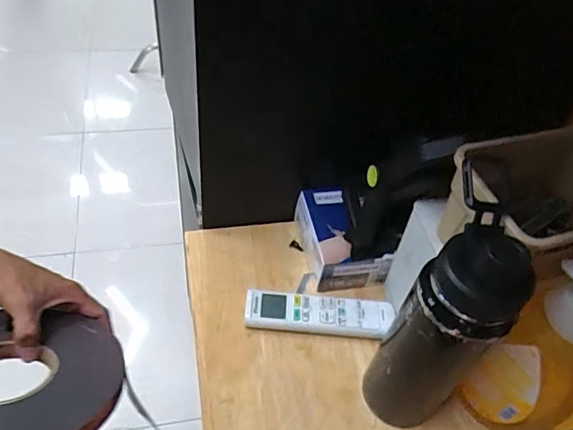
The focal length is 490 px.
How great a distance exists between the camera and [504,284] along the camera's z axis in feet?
1.11

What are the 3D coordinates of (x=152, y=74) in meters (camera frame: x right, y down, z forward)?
(-0.598, -0.625, 2.183)

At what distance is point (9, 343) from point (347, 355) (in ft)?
1.15

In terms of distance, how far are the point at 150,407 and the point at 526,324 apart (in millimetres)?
1170

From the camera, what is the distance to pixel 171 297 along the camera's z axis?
5.233 feet

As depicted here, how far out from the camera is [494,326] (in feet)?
1.17

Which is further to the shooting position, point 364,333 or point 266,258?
point 266,258

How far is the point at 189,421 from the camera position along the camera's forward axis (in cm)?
129.7

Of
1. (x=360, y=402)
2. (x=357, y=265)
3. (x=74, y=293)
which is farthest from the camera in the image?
(x=357, y=265)

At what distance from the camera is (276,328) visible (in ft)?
1.85

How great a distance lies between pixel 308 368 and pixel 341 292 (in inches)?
4.57

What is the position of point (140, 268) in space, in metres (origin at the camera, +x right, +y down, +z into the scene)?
(-0.493, 0.181, 1.627)

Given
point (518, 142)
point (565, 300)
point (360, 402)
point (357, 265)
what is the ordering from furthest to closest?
point (357, 265)
point (360, 402)
point (518, 142)
point (565, 300)

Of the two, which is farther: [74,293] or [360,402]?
[360,402]

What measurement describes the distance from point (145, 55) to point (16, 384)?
192.1cm

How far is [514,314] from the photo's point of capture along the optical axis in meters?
0.35

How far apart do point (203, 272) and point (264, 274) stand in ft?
0.25

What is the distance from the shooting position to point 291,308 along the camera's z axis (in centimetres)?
57.2

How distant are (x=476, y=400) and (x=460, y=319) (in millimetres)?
201

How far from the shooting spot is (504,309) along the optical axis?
349mm

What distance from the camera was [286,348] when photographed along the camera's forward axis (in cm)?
56.5

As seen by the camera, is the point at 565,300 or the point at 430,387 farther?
the point at 430,387

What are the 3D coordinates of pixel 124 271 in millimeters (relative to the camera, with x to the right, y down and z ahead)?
(-547, 190, 1627)
